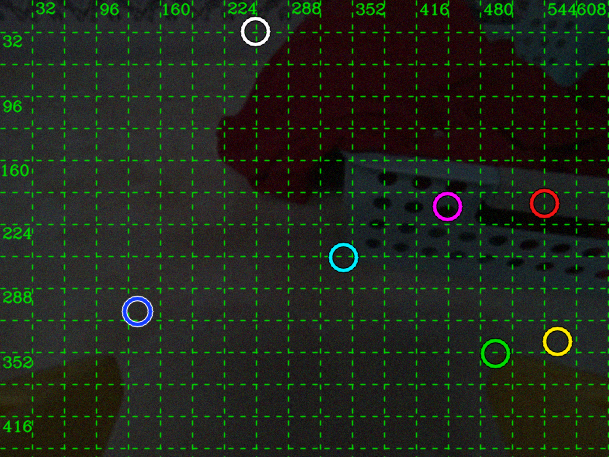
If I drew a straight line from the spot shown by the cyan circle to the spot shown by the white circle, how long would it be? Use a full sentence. The spot shown by the cyan circle and the spot shown by the white circle are 302 mm apart.
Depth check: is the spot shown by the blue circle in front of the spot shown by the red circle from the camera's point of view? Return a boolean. False
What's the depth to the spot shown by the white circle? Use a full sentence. The estimated depth of the spot shown by the white circle from the camera is 401 mm.
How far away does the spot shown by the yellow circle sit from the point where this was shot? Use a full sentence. The scene depth at the spot shown by the yellow circle is 187 mm.
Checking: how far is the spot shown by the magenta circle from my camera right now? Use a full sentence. Measured from the camera, the spot shown by the magenta circle is 171 mm away.
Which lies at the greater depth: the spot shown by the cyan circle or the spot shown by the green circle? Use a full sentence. Comparing the spot shown by the cyan circle with the spot shown by the green circle, the object at greater depth is the spot shown by the cyan circle.
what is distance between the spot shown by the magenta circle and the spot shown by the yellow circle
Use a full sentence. The distance separating the spot shown by the magenta circle and the spot shown by the yellow circle is roughly 93 mm.
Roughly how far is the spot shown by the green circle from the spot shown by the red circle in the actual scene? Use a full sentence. Measured point to point, the spot shown by the green circle and the spot shown by the red circle are 83 mm apart.
